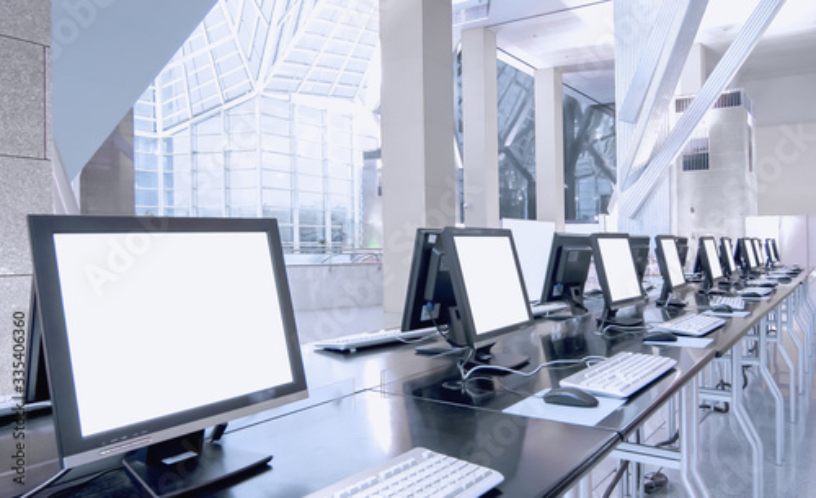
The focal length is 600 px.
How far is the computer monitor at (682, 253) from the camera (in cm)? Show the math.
Edge pixels: (681, 236), (683, 267)
True size ≈ 27.8 cm
Size in the image = sqrt((683 - 681)^2 + (267 - 236)^2) = 31 px
Depth = focal length * true size / size in the image = 600 * 27.8 / 31 = 538.1 cm
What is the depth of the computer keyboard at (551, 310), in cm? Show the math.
Edge pixels: (531, 313), (567, 304)
True size ≈ 21.0 cm
Size in the image = sqrt((567 - 531)^2 + (313 - 304)^2) = 37 px
Depth = focal length * true size / size in the image = 600 * 21.0 / 37 = 340.5 cm
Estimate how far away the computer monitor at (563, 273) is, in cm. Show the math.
Edge pixels: (581, 234), (572, 313)
True size ≈ 39.6 cm
Size in the image = sqrt((581 - 572)^2 + (313 - 234)^2) = 80 px
Depth = focal length * true size / size in the image = 600 * 39.6 / 80 = 297.0 cm
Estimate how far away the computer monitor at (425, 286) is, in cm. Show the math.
Edge pixels: (441, 229), (425, 328)
True size ≈ 33.8 cm
Size in the image = sqrt((441 - 425)^2 + (328 - 229)^2) = 100 px
Depth = focal length * true size / size in the image = 600 * 33.8 / 100 = 202.8 cm
